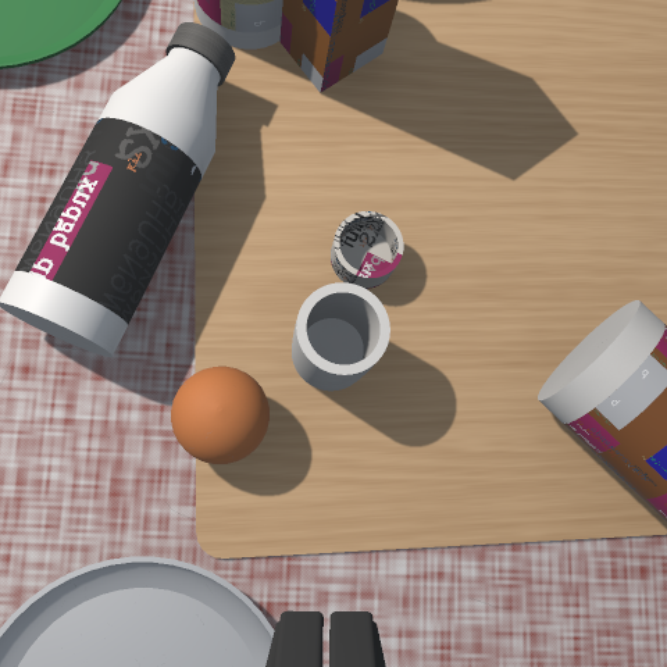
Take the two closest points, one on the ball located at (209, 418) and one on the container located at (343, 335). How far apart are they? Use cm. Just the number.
2.0
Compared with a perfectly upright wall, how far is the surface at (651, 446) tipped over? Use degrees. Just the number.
45
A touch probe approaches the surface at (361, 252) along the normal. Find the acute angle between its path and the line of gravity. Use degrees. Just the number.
0
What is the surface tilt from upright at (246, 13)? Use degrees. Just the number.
0
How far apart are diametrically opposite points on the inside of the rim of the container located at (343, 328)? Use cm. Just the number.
3.1
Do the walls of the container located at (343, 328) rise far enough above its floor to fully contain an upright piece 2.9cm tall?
yes
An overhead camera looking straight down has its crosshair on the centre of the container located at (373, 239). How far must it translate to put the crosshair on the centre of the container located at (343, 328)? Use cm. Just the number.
5.1
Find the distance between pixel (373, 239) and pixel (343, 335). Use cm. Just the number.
5.3
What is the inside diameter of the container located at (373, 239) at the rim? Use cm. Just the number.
2.8
